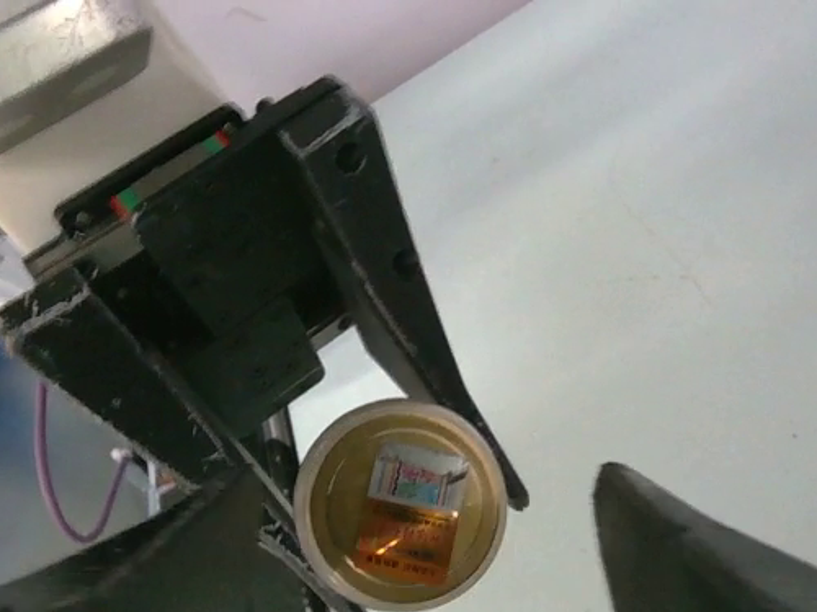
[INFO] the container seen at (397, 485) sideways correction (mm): left: 6
